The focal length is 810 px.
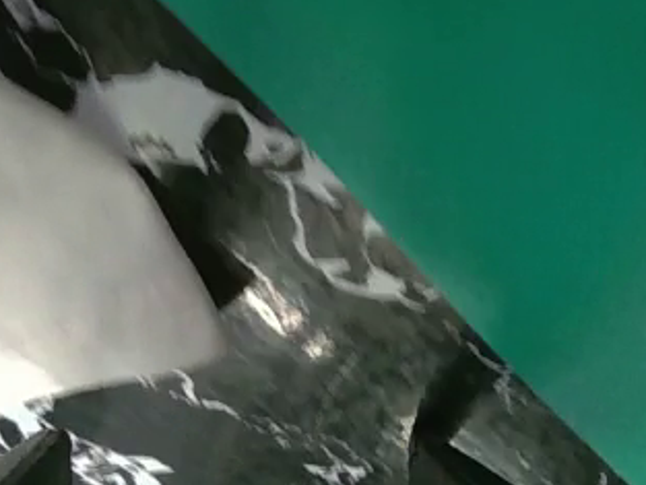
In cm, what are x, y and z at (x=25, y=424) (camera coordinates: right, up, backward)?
(-6.7, -4.0, -17.3)

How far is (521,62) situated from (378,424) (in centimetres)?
7.4

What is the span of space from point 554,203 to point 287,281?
43 mm

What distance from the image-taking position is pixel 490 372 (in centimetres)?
13.4

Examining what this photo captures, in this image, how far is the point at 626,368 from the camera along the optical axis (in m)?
0.124

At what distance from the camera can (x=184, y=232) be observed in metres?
0.129

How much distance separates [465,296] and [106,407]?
8.3cm

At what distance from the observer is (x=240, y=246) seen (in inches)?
5.04

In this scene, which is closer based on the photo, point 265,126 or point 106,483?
point 265,126

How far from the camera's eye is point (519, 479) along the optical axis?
14.9cm

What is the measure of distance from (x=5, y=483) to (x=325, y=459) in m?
0.068

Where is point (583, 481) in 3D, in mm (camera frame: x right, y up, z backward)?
(47, -43, -146)

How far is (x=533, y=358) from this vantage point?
0.125m

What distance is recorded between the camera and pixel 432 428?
145mm

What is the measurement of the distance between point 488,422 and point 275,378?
0.038m

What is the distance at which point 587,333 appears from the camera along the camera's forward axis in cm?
12.1

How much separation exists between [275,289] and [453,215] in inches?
1.33

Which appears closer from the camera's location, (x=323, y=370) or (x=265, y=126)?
(x=265, y=126)

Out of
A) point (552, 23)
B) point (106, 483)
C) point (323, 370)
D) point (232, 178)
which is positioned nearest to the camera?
point (552, 23)

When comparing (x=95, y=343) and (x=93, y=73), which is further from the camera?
(x=95, y=343)

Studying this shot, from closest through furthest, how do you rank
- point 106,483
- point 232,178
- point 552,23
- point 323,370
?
point 552,23 → point 232,178 → point 323,370 → point 106,483

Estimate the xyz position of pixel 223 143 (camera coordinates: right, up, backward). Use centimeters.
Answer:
(-1.4, 1.4, -11.7)

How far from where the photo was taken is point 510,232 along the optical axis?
0.113m
